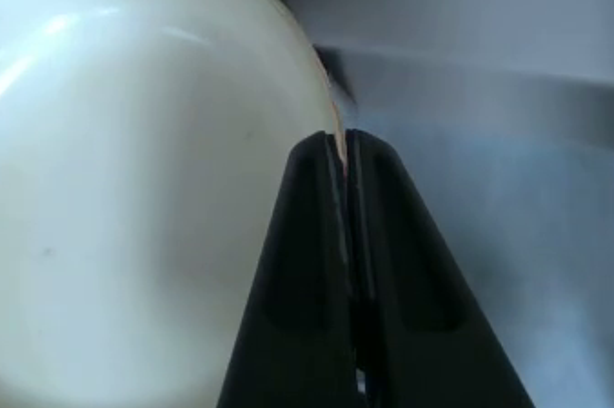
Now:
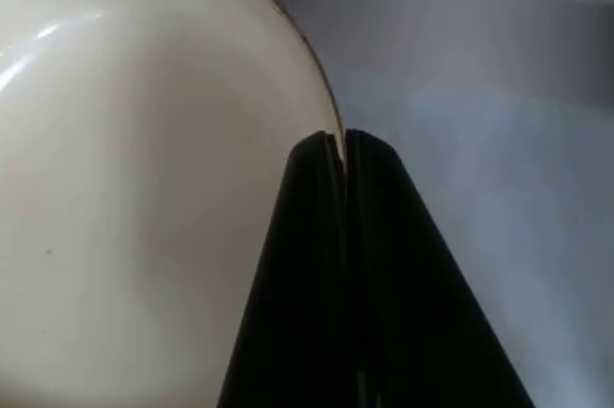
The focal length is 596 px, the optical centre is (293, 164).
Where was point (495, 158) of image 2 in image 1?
[516, 183]
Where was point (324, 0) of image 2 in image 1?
[390, 66]
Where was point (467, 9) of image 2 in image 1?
[493, 75]
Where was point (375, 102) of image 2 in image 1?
[425, 139]
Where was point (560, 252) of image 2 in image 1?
[565, 256]
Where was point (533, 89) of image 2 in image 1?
[539, 133]
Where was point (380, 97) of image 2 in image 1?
[429, 135]
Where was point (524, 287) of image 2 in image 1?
[537, 282]
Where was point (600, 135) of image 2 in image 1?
[595, 167]
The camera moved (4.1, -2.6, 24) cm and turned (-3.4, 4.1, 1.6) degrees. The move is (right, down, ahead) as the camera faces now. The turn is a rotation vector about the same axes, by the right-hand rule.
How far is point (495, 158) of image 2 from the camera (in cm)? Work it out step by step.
Match in image 1: (516, 183)
Lens distortion: small
Corrected for the turn = (516, 183) rotated by (3.4, -4.1, -1.6) degrees = (469, 142)
Disparity in x = 469 - 495 = -26 px
Pixels from centre = 469 - 293 = 176 px
Depth = (focal length * move right - pixels from centre * move ahead) / disparity = (596 * 4.1 - 176 * 24) / (-26) = (2443.6 - 4224) / (-26) = -1780.4 / (-26) = 68.5 cm
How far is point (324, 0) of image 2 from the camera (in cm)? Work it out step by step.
Match in image 1: (390, 66)
Lens distortion: small
Corrected for the turn = (390, 66) rotated by (3.4, -4.1, -1.6) degrees = (344, 28)
Disparity in y = 28 - 0 = 28 px
Pixels from centre = 28 - 164 = -136 px
Depth = (focal length * move down - pixels from centre * move ahead) / disparity = (596 * (-2.6) - (-136) * 24) / 28 = (-1549.6 - (-3264)) / 28 = 1714.4 / 28 = 61.2 cm
